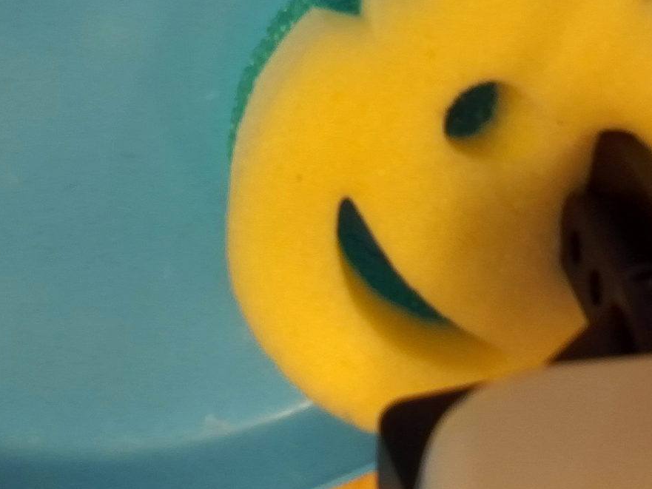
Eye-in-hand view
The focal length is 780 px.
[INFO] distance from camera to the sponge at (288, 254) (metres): 0.149
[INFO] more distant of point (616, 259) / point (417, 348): point (417, 348)
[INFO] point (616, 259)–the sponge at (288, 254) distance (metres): 0.058
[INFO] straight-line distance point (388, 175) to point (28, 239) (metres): 0.083
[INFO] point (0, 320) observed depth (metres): 0.182
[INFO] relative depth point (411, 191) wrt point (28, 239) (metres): -0.027
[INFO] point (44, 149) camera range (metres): 0.163
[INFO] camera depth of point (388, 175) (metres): 0.144
